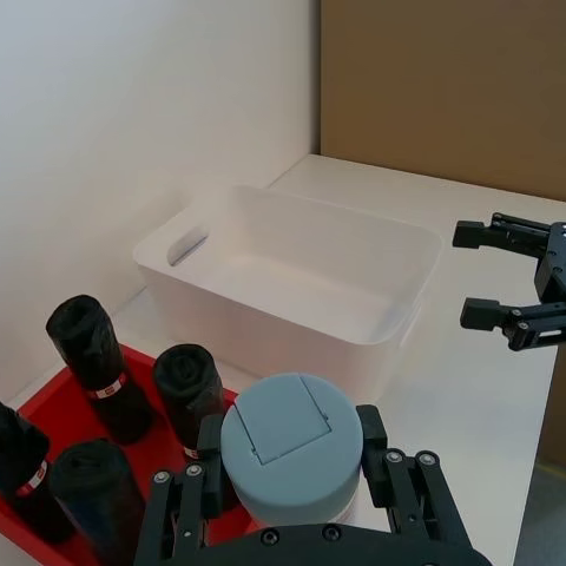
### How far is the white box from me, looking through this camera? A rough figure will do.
624mm

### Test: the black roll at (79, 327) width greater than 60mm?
no

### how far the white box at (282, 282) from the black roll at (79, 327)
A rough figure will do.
317mm

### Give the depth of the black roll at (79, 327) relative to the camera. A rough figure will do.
351mm

